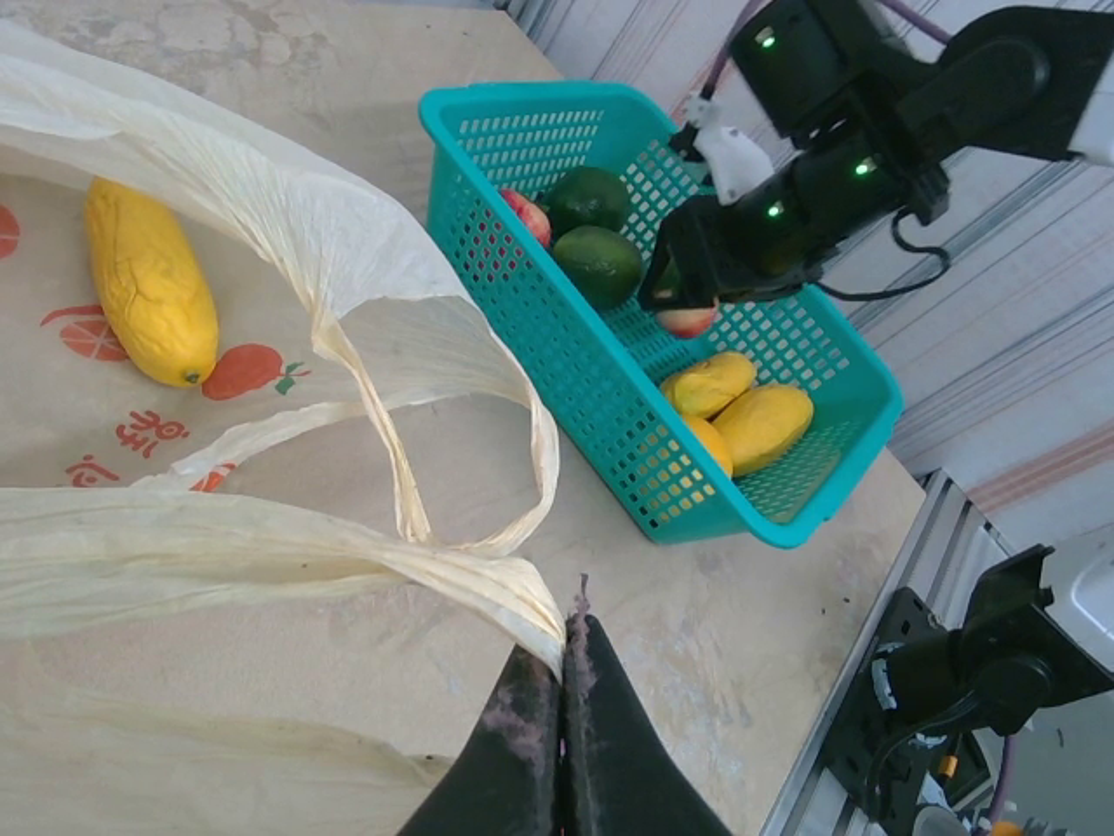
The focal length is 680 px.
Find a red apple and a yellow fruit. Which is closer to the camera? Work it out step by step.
Red apple: pixel (686, 323), depth ≈ 50.1 cm
Yellow fruit: pixel (157, 300), depth ≈ 32.2 cm
Depths: 32.2 < 50.1
Answer: yellow fruit
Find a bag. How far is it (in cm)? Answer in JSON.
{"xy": [237, 175], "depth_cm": 26.5}
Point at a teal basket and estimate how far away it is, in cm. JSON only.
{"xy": [597, 366], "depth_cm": 39.8}
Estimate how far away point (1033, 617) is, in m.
0.386
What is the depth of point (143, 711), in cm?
27.2
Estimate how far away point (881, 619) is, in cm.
53.8
